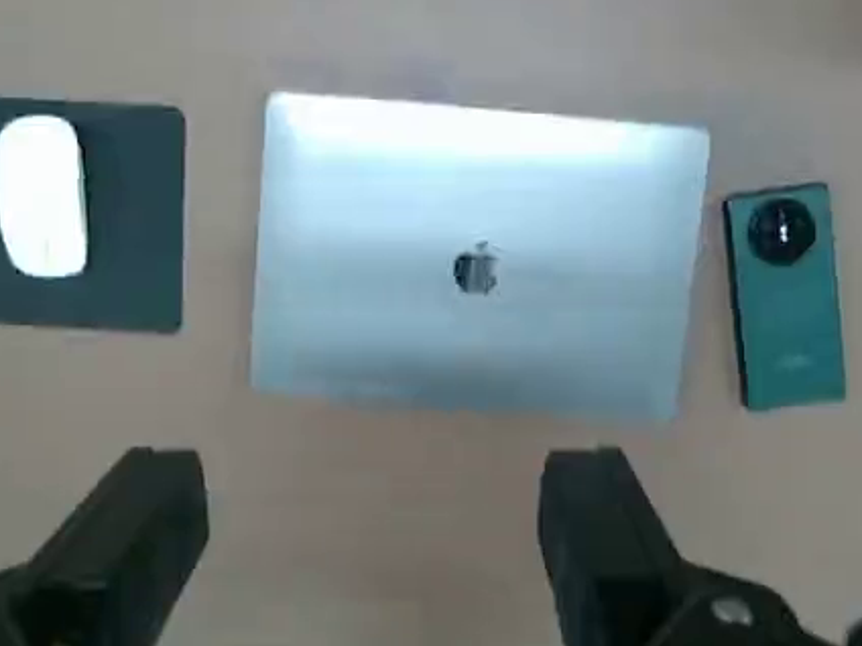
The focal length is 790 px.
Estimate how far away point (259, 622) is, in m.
0.592
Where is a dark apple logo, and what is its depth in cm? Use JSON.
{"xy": [474, 267], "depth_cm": 54.8}
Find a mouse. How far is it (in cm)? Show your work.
Location: (37, 151)
Opposite edges: (36, 114), (44, 276)
Apparent span = sqrt((44 - 36)**2 + (276 - 114)**2) = 162 px
Actual span ~ 11.3 cm
Depth = focal length * actual span / apparent span = 790 * 11.3 / 162 = 55.1 cm
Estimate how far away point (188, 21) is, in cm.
54.1
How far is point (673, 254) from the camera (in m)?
0.544
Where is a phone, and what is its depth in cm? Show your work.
Location: (777, 226)
Opposite edges: (775, 190), (796, 402)
Apparent span = sqrt((796 - 775)**2 + (402 - 190)**2) = 213 px
Actual span ~ 15.2 cm
Depth = focal length * actual span / apparent span = 790 * 15.2 / 213 = 56.4 cm
